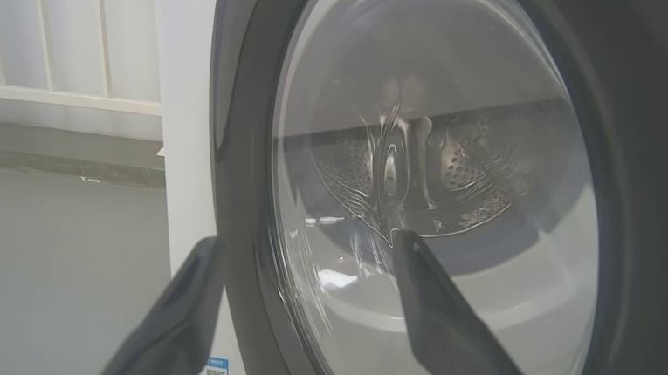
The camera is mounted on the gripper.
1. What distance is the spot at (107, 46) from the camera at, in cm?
Looks like 130.4 cm.
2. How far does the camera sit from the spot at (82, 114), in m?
Around 1.467 m.
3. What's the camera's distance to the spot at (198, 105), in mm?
Approximately 434 mm.
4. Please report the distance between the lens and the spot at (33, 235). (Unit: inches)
I'd estimate 40.3 in.
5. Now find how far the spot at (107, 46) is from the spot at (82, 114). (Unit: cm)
That's roughly 30.2 cm.
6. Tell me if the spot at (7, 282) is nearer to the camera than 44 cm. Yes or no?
No.
